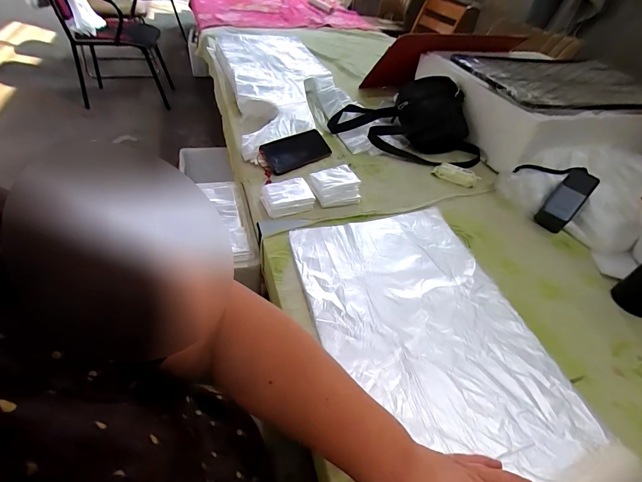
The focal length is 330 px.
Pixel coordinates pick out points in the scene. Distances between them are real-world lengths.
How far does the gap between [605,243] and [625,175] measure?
0.600ft

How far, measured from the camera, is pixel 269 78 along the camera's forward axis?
3.472 feet

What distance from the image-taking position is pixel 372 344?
0.452 meters

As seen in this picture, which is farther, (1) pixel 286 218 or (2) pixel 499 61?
(2) pixel 499 61

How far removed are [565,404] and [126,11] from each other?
2.811 m

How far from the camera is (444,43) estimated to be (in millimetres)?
944

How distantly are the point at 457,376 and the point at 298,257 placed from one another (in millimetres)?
291

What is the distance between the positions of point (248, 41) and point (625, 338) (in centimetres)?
141.3

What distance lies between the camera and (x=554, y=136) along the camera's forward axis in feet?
2.325

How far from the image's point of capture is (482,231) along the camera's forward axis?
647mm

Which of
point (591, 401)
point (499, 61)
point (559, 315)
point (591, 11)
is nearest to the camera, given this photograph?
point (591, 401)

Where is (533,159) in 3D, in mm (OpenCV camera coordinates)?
(471, -181, 737)

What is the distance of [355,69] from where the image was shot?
1.368 meters

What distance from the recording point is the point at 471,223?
664mm

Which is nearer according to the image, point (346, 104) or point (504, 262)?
point (504, 262)

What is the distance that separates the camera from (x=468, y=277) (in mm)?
548

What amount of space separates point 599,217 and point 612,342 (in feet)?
0.938

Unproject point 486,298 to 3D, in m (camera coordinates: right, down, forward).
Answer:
(0.262, 0.090, 0.524)

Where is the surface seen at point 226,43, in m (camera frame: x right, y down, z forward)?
(-0.362, -0.755, 1.271)

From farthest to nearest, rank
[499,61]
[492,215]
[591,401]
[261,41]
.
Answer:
1. [261,41]
2. [499,61]
3. [492,215]
4. [591,401]

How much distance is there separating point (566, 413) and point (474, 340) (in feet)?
0.413

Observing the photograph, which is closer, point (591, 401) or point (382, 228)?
point (591, 401)

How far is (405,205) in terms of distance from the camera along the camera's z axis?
2.243 ft
